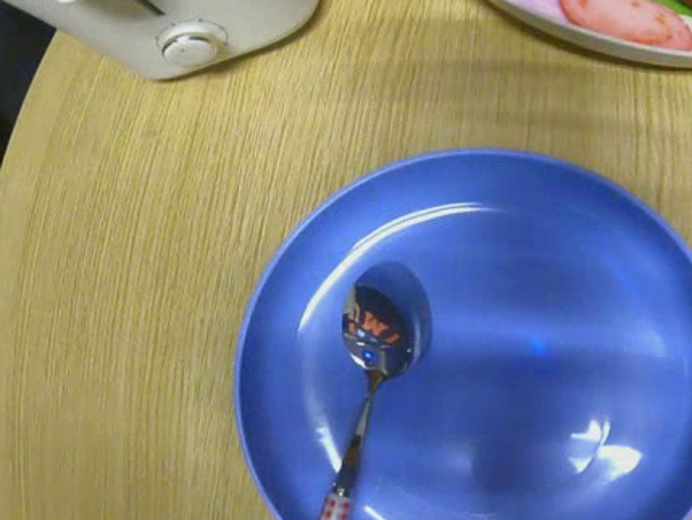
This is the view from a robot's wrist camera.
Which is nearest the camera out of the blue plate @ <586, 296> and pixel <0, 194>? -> the blue plate @ <586, 296>
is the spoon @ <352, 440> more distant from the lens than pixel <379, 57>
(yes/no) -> no
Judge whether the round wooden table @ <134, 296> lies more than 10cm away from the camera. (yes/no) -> yes
